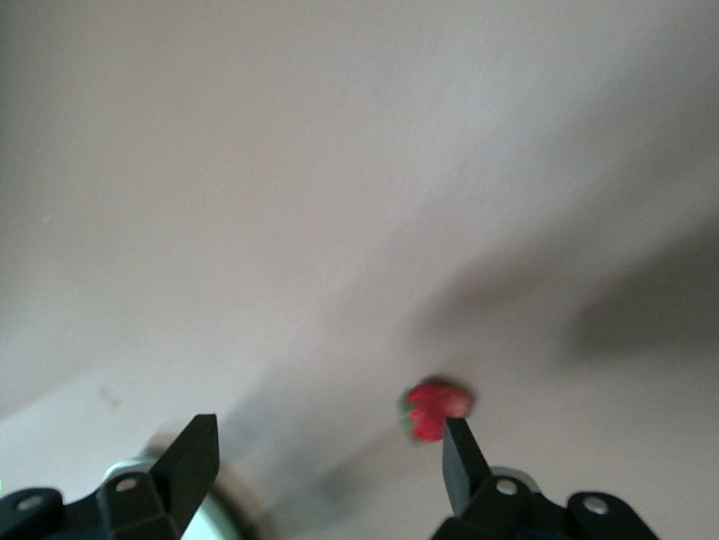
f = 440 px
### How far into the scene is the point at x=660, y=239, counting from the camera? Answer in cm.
16.8

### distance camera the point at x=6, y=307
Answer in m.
0.483

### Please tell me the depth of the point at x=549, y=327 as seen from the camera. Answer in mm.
200

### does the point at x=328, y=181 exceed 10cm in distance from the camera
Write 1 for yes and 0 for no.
1

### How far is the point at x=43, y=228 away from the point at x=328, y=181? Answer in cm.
31.3

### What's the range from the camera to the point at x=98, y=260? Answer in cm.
36.2

